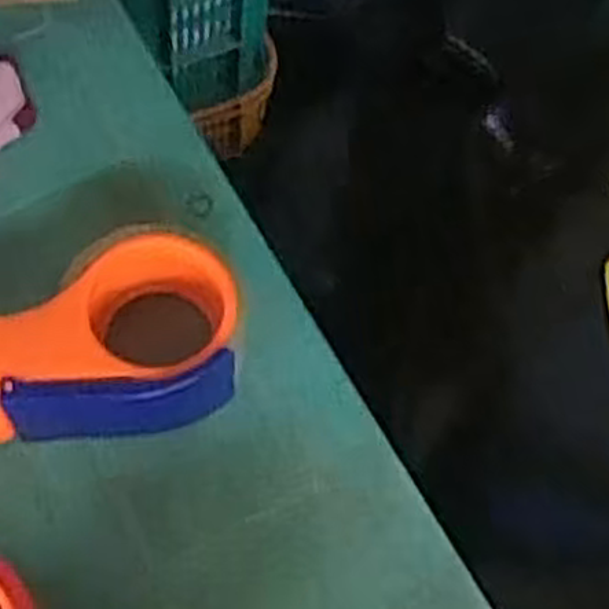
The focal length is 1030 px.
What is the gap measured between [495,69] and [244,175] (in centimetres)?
35.9

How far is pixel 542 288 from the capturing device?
4.633 ft

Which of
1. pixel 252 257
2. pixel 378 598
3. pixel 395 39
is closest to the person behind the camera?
pixel 378 598

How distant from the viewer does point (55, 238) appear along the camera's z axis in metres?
0.577

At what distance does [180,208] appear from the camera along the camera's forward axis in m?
0.588

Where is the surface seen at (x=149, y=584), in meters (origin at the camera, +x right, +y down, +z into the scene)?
(-0.077, 0.137, 0.508)

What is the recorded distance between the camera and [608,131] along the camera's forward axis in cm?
143.3

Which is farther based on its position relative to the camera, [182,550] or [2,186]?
[2,186]

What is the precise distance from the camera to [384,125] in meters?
1.375

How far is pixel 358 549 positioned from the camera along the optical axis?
20.45 inches

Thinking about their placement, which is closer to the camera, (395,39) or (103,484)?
(103,484)

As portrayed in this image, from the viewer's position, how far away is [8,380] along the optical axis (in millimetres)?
478

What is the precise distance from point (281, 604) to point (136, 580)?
71 mm

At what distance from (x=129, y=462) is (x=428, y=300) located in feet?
2.965

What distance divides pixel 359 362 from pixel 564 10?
0.528 metres

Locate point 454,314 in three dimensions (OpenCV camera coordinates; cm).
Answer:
(19.3, 1.1, 139.6)

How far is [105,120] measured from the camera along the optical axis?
61.3 cm

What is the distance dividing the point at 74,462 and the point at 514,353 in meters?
0.933

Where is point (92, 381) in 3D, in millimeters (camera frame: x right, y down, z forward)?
(-101, 37, 489)

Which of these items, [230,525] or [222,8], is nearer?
[230,525]

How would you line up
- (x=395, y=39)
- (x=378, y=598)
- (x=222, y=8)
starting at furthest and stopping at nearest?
(x=395, y=39)
(x=222, y=8)
(x=378, y=598)

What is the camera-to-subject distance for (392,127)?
137.7 centimetres

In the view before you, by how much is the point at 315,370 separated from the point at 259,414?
0.123 ft
